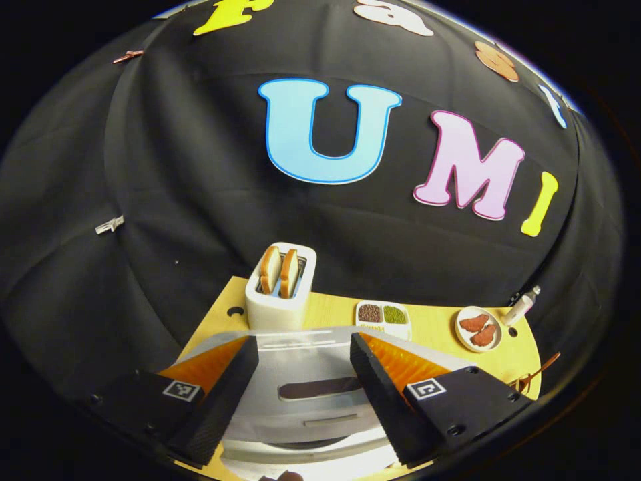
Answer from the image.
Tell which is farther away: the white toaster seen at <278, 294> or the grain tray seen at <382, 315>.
The grain tray, I'd say.
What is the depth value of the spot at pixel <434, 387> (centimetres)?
6.2cm from the camera.
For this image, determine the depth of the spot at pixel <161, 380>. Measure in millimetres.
56mm from the camera.
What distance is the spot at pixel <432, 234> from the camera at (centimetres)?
About 57.5cm from the camera.
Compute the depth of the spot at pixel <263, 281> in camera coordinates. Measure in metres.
0.415m.
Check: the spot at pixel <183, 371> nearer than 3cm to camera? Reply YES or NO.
NO
